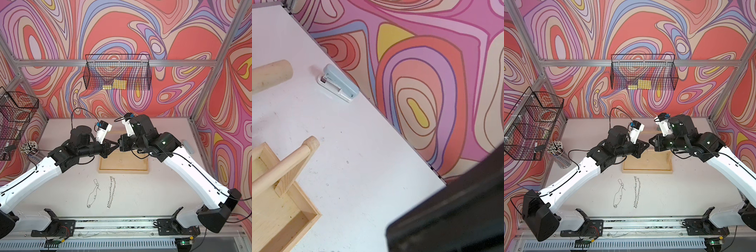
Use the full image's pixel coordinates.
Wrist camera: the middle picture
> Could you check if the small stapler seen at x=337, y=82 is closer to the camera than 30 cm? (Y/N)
N
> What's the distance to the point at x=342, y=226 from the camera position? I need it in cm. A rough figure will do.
It's about 43 cm away.
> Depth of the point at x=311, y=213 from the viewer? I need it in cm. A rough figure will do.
The camera is 38 cm from the point at x=311, y=213.
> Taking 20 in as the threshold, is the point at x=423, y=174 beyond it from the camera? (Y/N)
Y
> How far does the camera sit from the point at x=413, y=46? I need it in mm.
649 mm.
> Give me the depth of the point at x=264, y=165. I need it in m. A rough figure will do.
That's 0.39 m.
